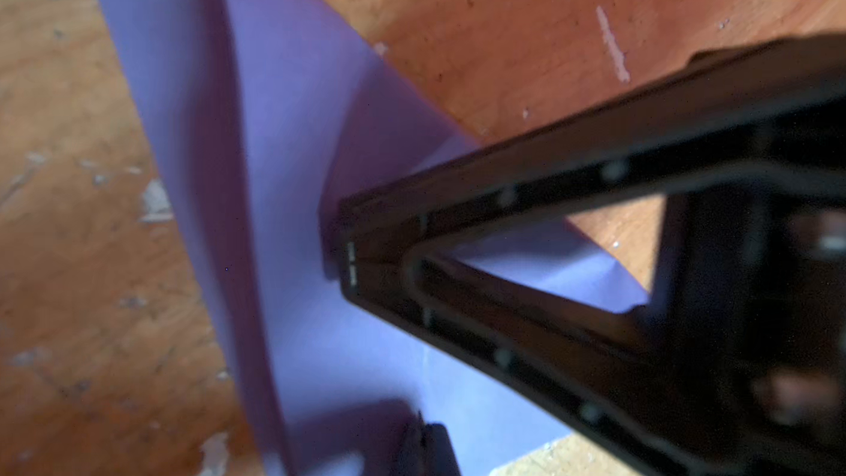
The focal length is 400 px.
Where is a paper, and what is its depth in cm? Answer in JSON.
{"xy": [278, 128], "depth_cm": 7.7}
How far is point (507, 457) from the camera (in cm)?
11.7
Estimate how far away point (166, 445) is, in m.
0.07
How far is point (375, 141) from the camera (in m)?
0.09
